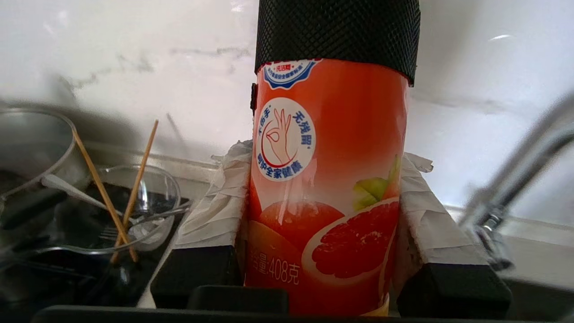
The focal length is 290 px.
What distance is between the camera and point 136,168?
0.60 meters

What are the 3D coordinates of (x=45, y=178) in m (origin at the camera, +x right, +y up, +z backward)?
(-0.368, -0.022, -0.439)

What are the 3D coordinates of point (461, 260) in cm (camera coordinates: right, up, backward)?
(4.9, -2.7, -8.2)

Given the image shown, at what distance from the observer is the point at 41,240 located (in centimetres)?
41.2

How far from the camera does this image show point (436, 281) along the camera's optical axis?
0.08m

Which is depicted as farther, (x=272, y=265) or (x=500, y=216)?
(x=500, y=216)

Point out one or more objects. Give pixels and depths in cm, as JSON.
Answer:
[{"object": "orange bottle", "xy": [331, 134], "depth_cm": 8.8}]

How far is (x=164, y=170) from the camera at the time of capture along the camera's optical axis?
62.8cm

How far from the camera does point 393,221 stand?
10.0cm

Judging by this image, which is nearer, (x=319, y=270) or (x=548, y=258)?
(x=319, y=270)

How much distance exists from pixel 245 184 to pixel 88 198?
470 millimetres

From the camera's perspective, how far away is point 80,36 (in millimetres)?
480

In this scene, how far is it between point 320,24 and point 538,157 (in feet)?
1.73

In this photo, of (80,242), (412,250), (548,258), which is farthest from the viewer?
(548,258)

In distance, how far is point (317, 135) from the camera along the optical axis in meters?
0.09

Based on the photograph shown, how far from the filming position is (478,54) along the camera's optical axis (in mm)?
414

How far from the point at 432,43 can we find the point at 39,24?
621mm

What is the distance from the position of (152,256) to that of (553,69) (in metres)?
0.66
